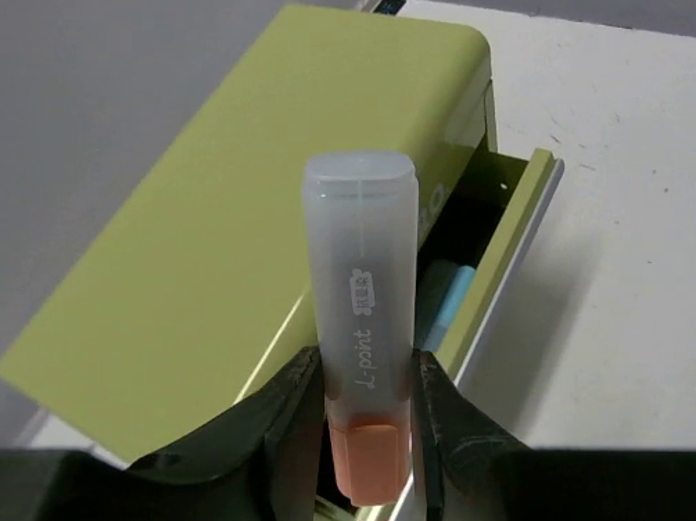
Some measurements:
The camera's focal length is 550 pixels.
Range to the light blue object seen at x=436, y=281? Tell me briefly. 35.0 cm, roughly.
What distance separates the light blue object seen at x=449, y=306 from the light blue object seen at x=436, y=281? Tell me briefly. About 2.2 cm apart.
